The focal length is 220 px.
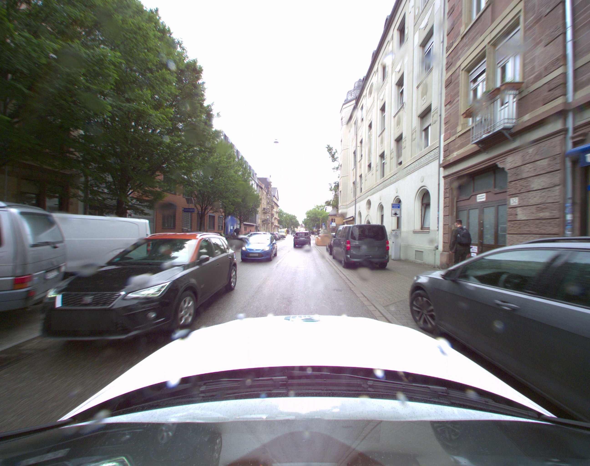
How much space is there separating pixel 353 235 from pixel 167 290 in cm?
723

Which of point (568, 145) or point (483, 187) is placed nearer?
point (568, 145)

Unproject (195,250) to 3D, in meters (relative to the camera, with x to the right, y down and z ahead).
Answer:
(-2.26, 0.40, 4.79)

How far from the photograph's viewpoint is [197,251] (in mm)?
4866

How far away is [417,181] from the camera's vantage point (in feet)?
36.7

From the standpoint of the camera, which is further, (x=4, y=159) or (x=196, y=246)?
(x=4, y=159)

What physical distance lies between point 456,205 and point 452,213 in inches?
13.4

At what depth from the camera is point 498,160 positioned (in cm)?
639

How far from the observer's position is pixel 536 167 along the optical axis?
208 inches

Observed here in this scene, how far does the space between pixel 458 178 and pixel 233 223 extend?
47009 mm

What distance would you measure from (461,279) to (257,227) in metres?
67.4

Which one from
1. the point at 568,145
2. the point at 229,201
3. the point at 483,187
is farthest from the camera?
the point at 229,201

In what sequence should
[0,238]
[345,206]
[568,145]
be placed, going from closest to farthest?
[0,238]
[568,145]
[345,206]

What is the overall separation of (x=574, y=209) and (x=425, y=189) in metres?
6.32

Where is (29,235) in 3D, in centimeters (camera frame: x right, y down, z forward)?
(-407, 5, 333)

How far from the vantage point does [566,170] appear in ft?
15.6

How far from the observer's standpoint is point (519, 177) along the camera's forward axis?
5.73 m

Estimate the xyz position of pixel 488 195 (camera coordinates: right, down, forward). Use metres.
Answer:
(5.96, -1.13, 6.94)

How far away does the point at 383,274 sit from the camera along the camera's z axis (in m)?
7.81

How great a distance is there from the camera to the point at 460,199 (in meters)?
8.20

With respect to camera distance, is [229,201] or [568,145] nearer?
[568,145]

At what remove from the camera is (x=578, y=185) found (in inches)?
182

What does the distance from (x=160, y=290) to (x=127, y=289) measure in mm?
366
